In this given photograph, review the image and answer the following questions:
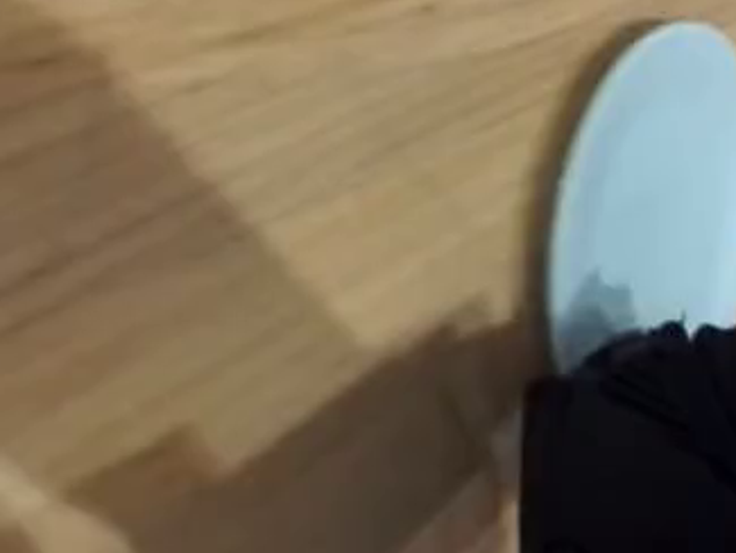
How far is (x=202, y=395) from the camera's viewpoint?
0.437 ft

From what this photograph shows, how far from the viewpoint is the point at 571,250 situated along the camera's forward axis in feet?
0.614

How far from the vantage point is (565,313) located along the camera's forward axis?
189mm

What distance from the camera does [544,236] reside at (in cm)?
18.8

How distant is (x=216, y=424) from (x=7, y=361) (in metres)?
0.034

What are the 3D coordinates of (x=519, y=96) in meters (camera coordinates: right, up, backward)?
(0.032, 0.039, -0.174)

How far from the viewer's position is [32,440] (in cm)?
11.7

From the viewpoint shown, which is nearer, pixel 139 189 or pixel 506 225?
pixel 139 189

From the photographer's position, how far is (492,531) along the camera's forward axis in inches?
7.62

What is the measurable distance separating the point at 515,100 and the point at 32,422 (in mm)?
109

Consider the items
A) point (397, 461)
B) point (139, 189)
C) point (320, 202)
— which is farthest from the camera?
point (397, 461)

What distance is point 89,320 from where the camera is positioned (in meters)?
0.119

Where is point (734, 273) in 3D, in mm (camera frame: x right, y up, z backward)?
(116, 1, -248)

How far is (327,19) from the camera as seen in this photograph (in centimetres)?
13.8

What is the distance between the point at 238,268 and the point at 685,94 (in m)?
0.137

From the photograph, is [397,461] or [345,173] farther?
[397,461]

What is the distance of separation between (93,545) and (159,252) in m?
0.043

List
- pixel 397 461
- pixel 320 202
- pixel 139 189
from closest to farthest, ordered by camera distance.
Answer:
pixel 139 189
pixel 320 202
pixel 397 461

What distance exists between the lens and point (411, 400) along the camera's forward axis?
166 mm

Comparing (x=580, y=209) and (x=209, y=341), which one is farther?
(x=580, y=209)

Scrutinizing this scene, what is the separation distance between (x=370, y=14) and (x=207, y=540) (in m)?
0.091

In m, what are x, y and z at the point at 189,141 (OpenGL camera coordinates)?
(-0.025, 0.019, -0.125)

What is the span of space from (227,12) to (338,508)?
89mm
